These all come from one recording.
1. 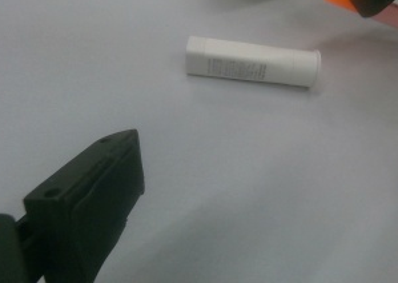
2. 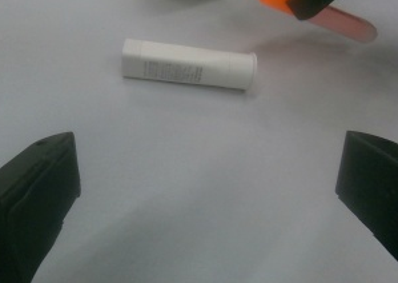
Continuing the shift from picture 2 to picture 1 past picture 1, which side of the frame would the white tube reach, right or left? Right
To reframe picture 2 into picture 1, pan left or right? Left
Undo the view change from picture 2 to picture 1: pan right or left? Right
